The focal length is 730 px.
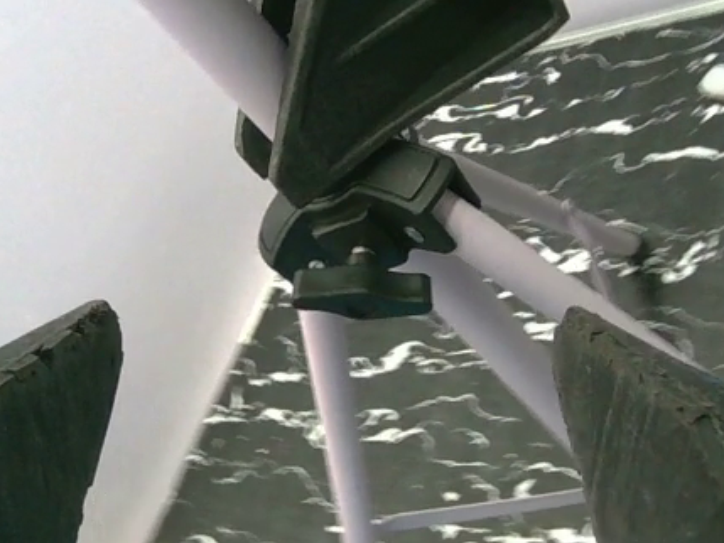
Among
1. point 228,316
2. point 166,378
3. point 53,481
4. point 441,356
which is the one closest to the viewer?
point 53,481

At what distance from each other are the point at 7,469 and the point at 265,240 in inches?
4.43

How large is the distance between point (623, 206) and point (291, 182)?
0.386m

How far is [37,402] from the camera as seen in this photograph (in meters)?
0.107

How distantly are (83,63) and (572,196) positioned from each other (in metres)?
0.404

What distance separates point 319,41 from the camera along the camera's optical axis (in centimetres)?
16.0

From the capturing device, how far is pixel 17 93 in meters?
0.547

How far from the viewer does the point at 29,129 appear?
55.3 centimetres

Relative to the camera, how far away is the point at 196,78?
66.4cm

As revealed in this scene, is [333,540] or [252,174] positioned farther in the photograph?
[252,174]

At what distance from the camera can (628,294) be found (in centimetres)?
46.3

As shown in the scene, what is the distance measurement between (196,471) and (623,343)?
1.768ft

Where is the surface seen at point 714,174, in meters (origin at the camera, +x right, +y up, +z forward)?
(0.230, 0.064, 0.476)

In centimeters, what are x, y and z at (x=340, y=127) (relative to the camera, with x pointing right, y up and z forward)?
(-0.5, 3.4, 17.2)

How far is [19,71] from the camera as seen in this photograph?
21.54 inches

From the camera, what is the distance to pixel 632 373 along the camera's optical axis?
0.108 metres

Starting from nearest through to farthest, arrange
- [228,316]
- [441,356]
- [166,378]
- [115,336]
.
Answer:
[115,336], [441,356], [166,378], [228,316]

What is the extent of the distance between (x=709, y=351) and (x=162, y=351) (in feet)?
1.396

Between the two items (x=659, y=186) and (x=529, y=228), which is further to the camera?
(x=529, y=228)

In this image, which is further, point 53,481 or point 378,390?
point 378,390

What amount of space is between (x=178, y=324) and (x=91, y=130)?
0.181m

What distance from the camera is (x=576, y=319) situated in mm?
136

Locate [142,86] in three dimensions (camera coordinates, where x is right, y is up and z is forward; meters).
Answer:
(-0.192, 0.162, 0.625)
